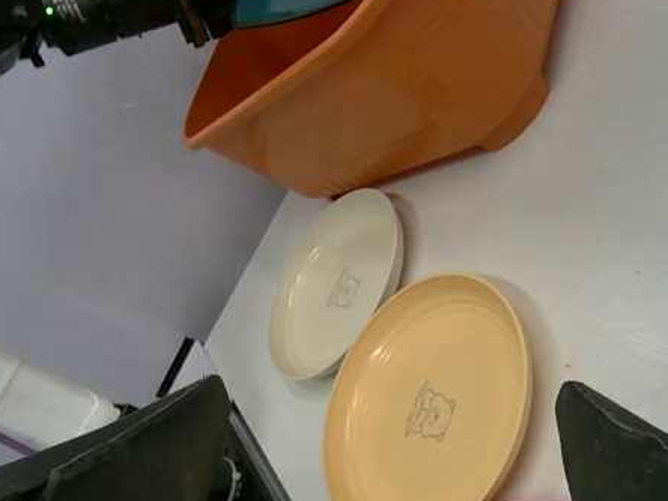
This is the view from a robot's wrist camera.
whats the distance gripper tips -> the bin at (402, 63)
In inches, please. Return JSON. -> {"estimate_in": 12.7}
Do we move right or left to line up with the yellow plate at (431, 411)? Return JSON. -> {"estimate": "right"}
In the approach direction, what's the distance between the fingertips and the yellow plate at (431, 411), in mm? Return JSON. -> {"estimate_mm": 142}
